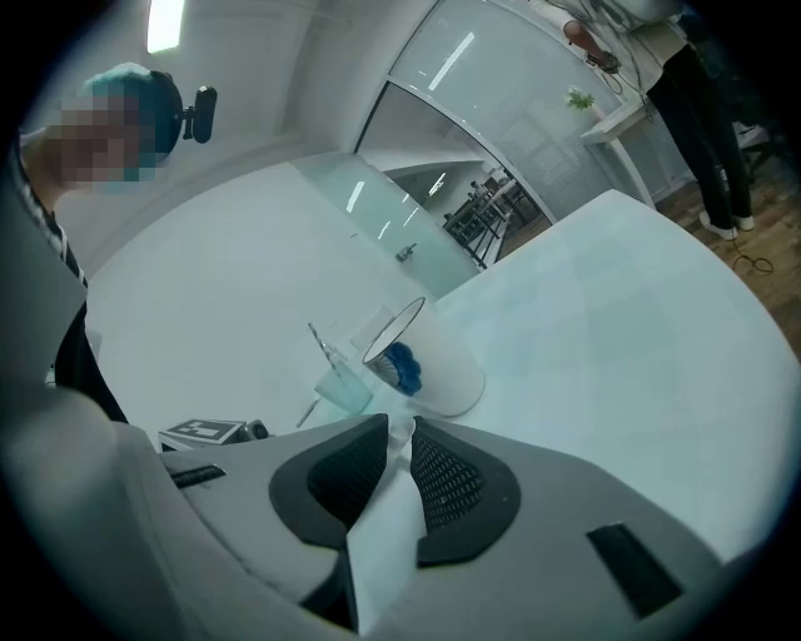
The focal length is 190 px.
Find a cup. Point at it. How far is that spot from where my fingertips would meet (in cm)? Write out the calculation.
Where the fingertips would meet: at (387, 409), depth ~ 10.7 cm
Cup: at (421, 357), depth ~ 12.7 cm
Ahead = object depth - fingertip depth = 12.7 - 10.7 = 2.0 cm
Right of the fingertips ~ 2.2 cm
Down from the fingertips ~ -2.8 cm
Total distance = sqrt(ahead**2 + right**2 + down**2) = sqrt(2.0**2 + 2.2**2 + (-2.8)**2) = 4.1 cm
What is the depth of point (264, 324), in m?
0.895
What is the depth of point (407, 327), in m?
0.124
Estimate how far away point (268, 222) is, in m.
1.057
